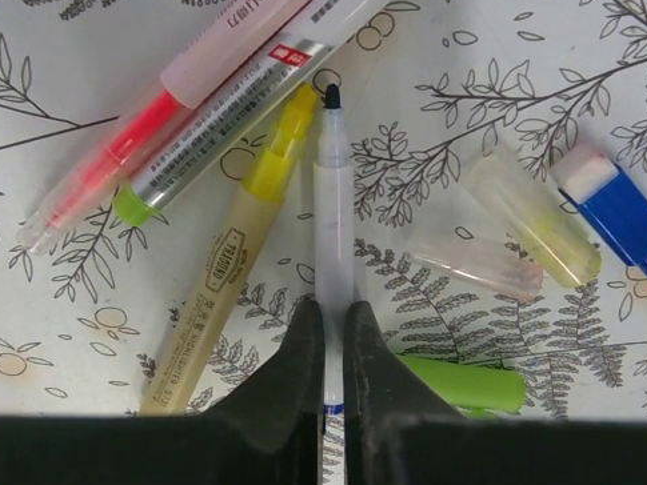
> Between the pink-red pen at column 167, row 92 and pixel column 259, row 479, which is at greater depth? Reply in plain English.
My answer is the pink-red pen at column 167, row 92.
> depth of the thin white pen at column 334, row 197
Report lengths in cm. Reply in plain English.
Its depth is about 13.1 cm.
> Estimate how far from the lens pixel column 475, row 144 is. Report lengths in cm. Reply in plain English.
I'd estimate 13.2 cm.
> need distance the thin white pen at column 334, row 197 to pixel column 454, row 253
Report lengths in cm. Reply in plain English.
My estimate is 3.6 cm.
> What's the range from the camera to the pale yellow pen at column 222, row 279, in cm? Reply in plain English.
14.1 cm.
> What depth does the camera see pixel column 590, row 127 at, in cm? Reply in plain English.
That's 13.0 cm.
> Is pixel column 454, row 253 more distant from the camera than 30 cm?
no
